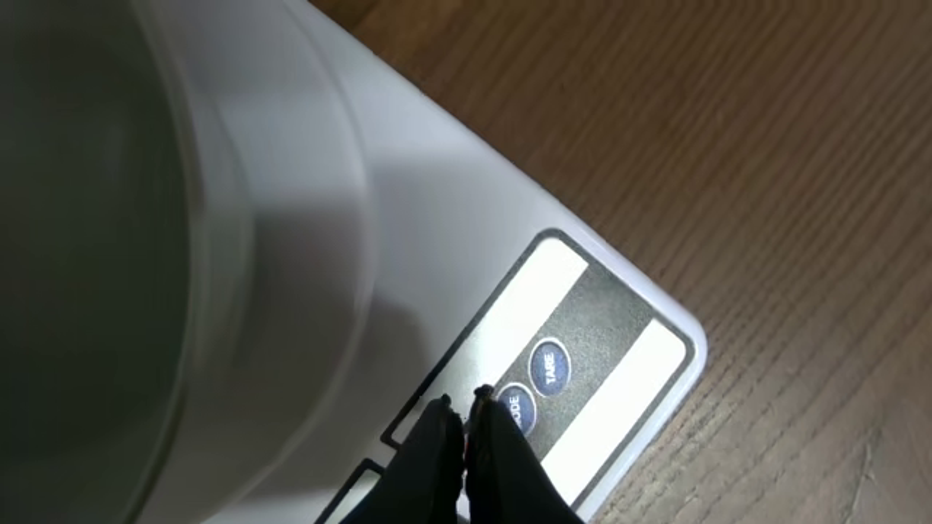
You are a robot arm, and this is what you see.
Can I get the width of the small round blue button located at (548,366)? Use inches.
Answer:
0.4 in
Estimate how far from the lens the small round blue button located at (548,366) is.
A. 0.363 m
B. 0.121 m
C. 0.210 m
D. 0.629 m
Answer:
B.
